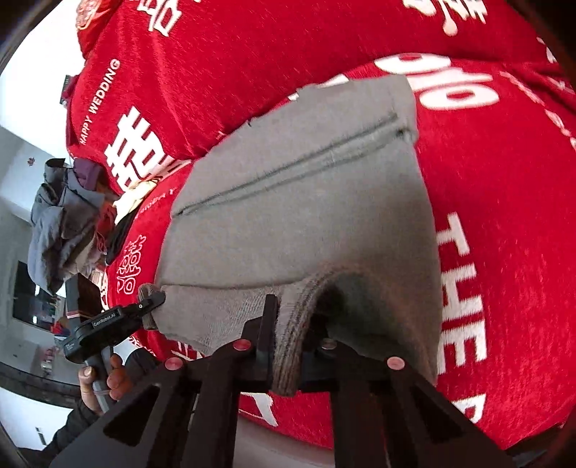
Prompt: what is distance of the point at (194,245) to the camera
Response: 29.1 centimeters

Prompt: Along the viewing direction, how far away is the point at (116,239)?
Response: 61.1 centimeters

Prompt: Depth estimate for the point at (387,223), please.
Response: 14.6 centimeters

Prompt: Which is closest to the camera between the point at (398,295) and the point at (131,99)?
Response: The point at (398,295)

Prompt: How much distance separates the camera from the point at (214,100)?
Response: 37.7 centimeters

